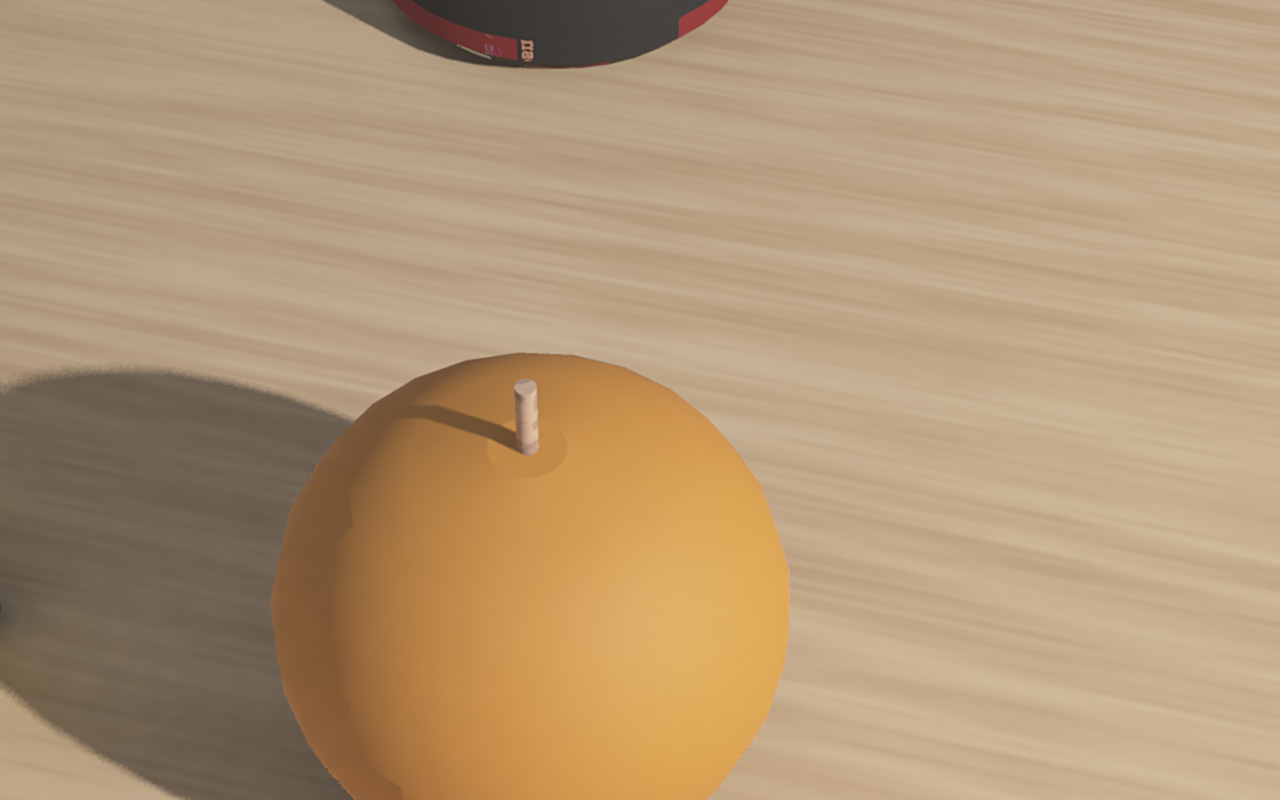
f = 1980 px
The point at (77, 776) has a depth from the camera of 27 cm.
Straight-line distance, the point at (77, 776) to the point at (449, 456): 8 cm.
From where the picture was taken, the point at (524, 19) is about 36 cm away.
Measured from the camera, the point at (449, 456) is 23 cm away.
The distance of the point at (974, 384) from the point at (374, 770) is about 13 cm.
The point at (374, 770) appears at a camera distance of 23 cm.
